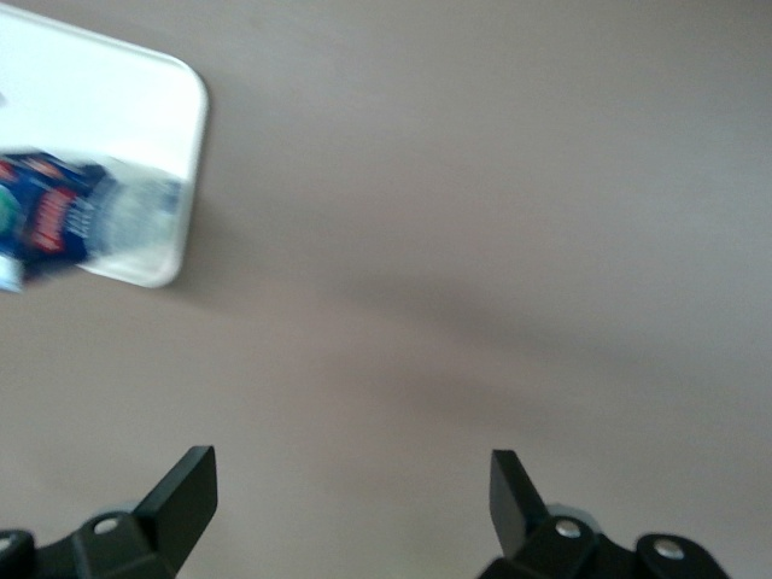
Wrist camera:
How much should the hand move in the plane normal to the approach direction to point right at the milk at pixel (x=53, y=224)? The in-plane displacement from the gripper axis to the milk at pixel (x=53, y=224) amounts to 0.21 metres left and 0.09 metres up.
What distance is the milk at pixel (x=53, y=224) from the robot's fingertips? The distance from the fingertips to the milk at pixel (x=53, y=224) is 0.28 metres.
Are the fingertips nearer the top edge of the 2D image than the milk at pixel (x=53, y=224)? No.
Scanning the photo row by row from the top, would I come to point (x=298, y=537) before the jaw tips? No.
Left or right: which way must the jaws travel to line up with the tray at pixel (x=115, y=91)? To bring the tool in line with the tray at pixel (x=115, y=91), nudge it left.
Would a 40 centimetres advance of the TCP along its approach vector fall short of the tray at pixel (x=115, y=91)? No
